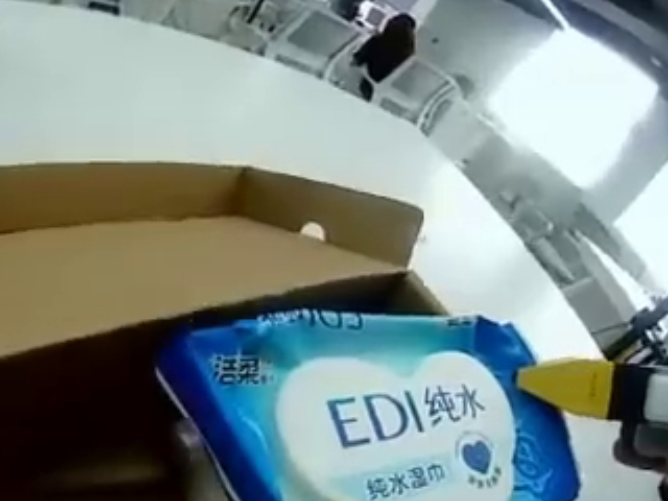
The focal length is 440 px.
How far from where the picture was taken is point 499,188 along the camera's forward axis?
419.3cm

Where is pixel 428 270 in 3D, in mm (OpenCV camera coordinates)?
(110, 21, 500)

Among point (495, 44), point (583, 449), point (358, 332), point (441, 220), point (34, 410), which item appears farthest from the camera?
point (495, 44)

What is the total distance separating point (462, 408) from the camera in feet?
0.538

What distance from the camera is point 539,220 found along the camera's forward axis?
2.755m

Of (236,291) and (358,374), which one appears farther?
(236,291)

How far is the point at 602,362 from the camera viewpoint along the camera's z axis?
16.5cm

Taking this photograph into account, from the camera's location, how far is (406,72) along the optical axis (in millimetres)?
2713

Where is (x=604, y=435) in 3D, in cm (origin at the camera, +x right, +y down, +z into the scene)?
(38.3, 22.9, 48.4)

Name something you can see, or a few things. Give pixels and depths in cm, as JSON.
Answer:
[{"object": "shoe box", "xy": [7, 414], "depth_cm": 10.4}]

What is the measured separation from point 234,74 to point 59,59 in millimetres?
318

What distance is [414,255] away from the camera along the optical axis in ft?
1.660

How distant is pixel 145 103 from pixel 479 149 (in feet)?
14.427

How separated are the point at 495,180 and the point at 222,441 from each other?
452.1cm

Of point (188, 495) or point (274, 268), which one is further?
point (274, 268)

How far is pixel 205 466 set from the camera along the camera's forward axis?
0.160 metres

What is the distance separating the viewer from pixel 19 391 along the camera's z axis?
0.103 m

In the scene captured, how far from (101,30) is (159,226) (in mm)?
570
